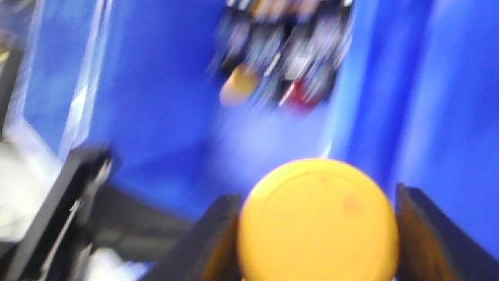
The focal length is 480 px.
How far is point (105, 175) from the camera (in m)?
0.216
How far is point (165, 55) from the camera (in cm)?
60.8
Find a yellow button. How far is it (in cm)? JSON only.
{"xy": [318, 234], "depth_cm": 9.8}
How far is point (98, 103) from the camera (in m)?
0.565
